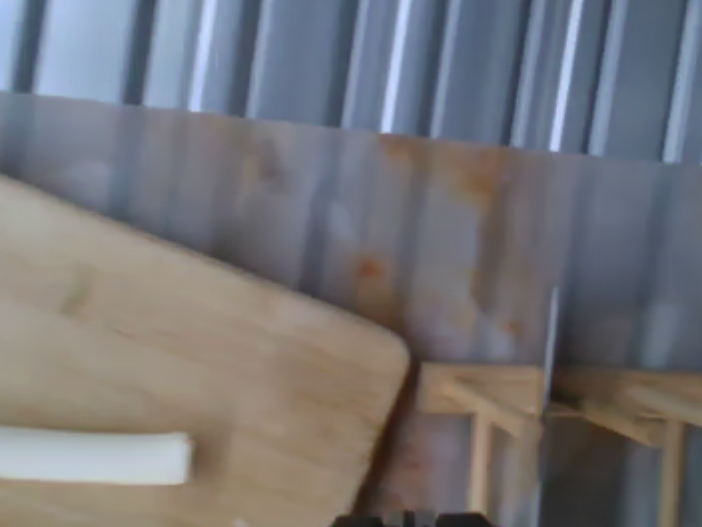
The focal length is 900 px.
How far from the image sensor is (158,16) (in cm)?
36.9

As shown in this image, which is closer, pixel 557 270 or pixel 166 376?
pixel 166 376

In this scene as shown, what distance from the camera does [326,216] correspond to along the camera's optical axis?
0.384m

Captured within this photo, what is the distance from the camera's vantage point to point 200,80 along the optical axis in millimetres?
373

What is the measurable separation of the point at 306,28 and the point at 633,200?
6.63 inches

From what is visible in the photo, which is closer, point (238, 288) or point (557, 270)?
point (238, 288)

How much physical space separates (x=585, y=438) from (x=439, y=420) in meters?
0.073

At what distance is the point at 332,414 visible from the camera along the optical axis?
0.367m

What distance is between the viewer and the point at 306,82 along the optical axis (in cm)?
38.2

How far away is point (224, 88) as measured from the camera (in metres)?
0.375

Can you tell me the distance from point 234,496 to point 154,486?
1.21 inches

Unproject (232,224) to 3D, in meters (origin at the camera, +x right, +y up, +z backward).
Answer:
(-0.048, 0.016, -0.375)

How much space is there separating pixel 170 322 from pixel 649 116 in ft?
0.778

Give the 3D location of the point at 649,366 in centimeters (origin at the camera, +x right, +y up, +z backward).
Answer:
(14.2, -4.9, -41.8)

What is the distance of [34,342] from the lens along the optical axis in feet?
1.128

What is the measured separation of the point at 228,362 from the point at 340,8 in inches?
6.08

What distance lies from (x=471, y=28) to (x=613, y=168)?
0.301 feet

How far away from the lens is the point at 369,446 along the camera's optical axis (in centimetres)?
37.1

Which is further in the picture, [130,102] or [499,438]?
[499,438]

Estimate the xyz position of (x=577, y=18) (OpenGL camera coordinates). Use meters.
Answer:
(0.103, 0.112, -0.407)

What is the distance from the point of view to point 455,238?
0.396m
